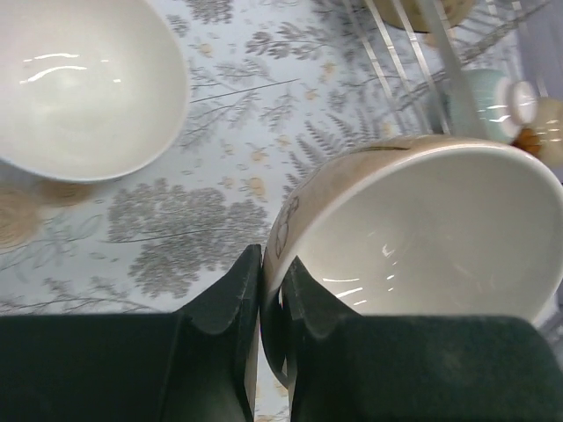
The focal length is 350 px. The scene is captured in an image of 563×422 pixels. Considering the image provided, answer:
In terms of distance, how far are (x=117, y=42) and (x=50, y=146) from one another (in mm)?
79

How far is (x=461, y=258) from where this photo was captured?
0.158 m

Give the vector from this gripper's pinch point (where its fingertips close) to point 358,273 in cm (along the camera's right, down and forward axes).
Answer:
(4.4, 1.2, 2.6)

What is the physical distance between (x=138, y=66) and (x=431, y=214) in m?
0.199

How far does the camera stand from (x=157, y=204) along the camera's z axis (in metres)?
0.255

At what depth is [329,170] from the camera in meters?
0.114

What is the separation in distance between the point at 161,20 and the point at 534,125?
462 mm

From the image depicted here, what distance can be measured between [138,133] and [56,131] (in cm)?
5.1

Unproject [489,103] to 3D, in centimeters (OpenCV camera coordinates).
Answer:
(24.2, -12.5, 38.4)

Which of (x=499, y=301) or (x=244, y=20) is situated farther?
(x=244, y=20)

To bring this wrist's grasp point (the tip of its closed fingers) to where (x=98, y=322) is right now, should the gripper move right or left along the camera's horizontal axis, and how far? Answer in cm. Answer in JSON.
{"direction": "left", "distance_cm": 1.6}

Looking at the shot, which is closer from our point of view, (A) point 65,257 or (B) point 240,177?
(A) point 65,257

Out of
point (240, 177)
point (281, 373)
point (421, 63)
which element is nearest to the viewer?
point (281, 373)

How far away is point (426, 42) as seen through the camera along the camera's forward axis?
437mm

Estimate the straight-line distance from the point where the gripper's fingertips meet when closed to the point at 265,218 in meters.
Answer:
0.154

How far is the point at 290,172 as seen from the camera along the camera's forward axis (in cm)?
31.9

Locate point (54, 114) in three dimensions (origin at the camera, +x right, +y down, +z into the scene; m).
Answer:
(-0.144, -0.065, 0.223)

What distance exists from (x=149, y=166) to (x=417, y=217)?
186 millimetres

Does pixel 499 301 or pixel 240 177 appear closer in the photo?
pixel 499 301

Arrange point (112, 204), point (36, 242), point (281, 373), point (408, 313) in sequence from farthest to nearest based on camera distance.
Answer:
point (112, 204)
point (36, 242)
point (408, 313)
point (281, 373)

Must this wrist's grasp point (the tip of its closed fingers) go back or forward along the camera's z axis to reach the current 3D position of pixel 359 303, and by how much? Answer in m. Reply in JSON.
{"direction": "forward", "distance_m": 0.024}

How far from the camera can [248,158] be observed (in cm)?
29.7

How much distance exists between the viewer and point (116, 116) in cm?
24.3

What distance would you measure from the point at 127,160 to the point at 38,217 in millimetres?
72

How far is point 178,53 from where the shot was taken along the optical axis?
204 mm

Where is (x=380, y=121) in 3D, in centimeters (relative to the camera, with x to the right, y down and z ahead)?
(11.8, -10.3, 38.5)

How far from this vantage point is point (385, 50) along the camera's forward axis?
0.396 metres
